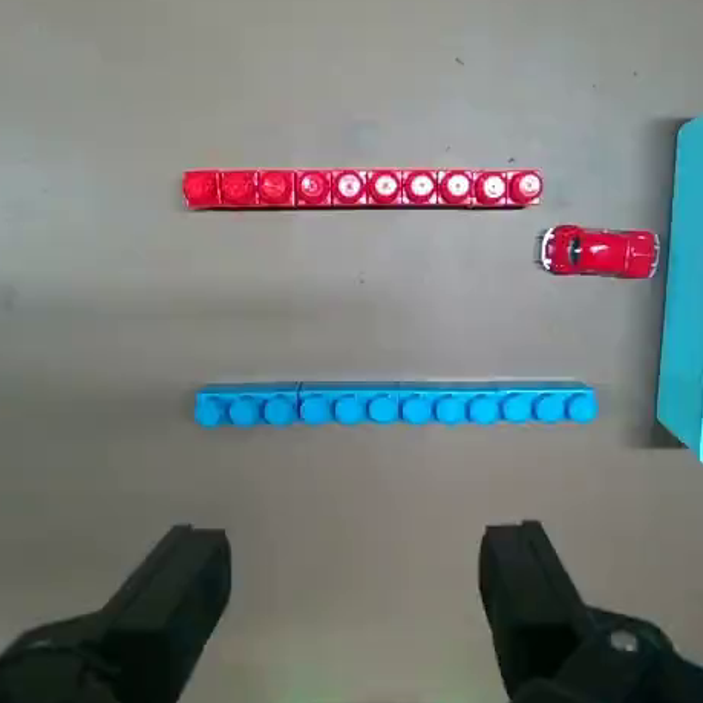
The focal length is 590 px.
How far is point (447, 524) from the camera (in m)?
0.627
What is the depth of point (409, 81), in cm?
54.0
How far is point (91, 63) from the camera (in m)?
0.522
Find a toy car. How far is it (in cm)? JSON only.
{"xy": [572, 251], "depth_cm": 55.1}
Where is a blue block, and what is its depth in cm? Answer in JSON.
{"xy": [279, 405], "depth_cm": 53.9}
